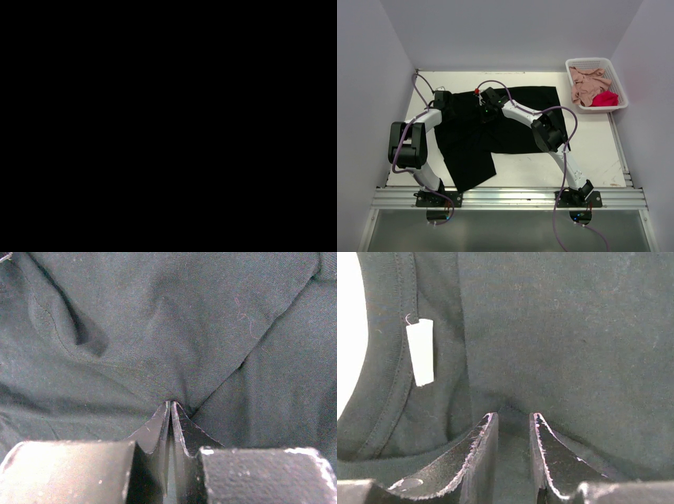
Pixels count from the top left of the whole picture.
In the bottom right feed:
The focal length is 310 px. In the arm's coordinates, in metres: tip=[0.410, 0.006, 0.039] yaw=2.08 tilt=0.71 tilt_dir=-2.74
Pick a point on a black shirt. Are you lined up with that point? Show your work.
Black shirt: pixel (589, 317)
Going straight down, the gripper lands at: (512, 403)
Error right in the image ≈ 0.043 m
Error up in the image ≈ 0.049 m
Image right, in the arm's axes = (cos(yaw), sin(yaw)) = (cos(2.08), sin(2.08)) = (-0.487, 0.873)
Image up, in the arm's axes = (-sin(yaw), cos(yaw)) = (-0.873, -0.487)
Move = error right × image right + error up × image up = 0.043 × (-0.487, 0.873) + 0.049 × (-0.873, -0.487) = (-0.064, 0.014) m
Goal = tip + move = (0.410, 0.006) + (-0.064, 0.014) = (0.346, 0.020) m
Length of the move = √((-0.064)² + 0.014²) = 0.066 m
Lined up (within 0.02 m)? 0.066 ≥ 0.02, so no
